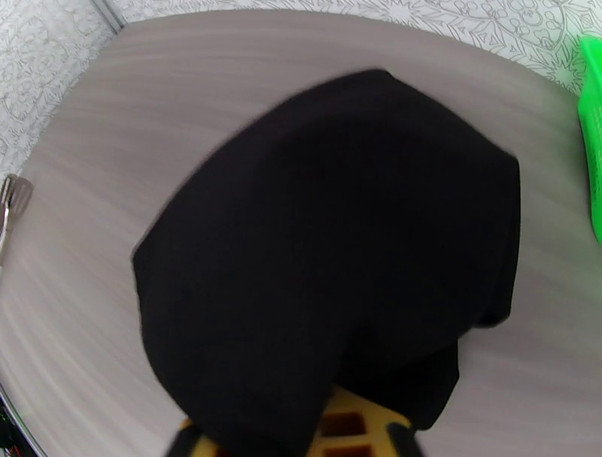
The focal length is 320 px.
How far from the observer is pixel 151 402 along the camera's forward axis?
220 millimetres

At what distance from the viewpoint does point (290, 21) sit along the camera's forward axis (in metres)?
0.347

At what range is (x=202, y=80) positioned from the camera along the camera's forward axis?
334 mm

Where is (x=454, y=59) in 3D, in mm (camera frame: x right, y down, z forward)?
(175, -193, 280)

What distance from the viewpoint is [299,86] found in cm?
29.8

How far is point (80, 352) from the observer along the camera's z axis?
9.79 inches

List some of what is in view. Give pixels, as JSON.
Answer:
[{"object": "black garment", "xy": [330, 240]}]

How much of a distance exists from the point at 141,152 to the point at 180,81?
10.7 centimetres

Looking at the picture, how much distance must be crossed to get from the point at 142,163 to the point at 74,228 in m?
0.118

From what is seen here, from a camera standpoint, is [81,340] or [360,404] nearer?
[360,404]

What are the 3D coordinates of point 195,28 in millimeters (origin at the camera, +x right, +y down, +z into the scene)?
(-159, -312, 390)

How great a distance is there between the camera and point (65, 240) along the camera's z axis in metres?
0.300

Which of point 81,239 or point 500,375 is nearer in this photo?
point 500,375

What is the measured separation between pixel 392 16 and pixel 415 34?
52 mm

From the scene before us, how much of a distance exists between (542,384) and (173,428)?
1.000ft

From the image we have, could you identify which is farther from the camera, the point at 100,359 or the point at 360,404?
the point at 100,359

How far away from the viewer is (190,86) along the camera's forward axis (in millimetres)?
334

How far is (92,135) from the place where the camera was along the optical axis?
0.352 meters
